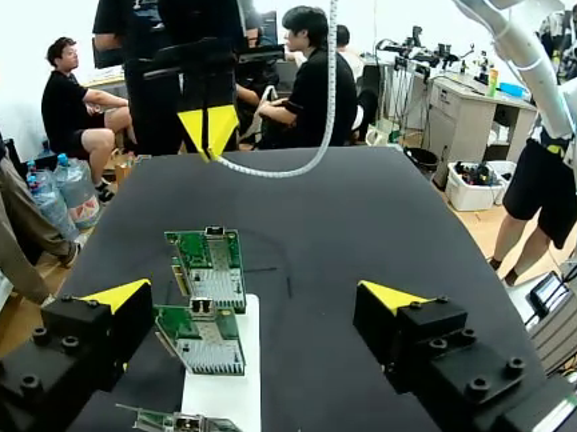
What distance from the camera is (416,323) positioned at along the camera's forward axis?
7.1cm

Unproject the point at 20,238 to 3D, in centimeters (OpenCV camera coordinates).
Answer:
(-128.8, 16.4, 90.5)

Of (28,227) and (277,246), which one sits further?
(28,227)

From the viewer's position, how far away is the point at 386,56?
2.167 m

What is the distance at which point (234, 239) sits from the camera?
0.778 feet

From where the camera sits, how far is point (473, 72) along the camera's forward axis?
85.98 inches

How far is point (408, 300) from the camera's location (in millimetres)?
88

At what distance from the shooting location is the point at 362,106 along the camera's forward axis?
2106mm

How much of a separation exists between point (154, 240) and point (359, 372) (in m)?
0.362

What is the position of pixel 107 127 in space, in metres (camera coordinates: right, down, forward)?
(-1.268, -0.604, 1.608)

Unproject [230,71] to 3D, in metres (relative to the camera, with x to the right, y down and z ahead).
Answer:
(-0.048, -0.123, 0.213)

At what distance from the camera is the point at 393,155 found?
66.8cm

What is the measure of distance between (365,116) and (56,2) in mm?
2991

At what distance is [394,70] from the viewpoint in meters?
2.162

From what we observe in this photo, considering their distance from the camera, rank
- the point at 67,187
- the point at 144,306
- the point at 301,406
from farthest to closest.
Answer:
1. the point at 67,187
2. the point at 301,406
3. the point at 144,306

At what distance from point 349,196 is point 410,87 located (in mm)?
2119

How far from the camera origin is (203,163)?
62.6 cm

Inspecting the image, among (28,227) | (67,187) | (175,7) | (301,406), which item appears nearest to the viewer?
(175,7)

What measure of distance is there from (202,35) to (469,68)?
314.9 centimetres

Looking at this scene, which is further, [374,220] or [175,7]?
[374,220]

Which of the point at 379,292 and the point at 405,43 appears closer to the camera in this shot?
the point at 379,292

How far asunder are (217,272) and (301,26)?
1228mm

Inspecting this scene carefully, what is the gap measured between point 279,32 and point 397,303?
8.900ft
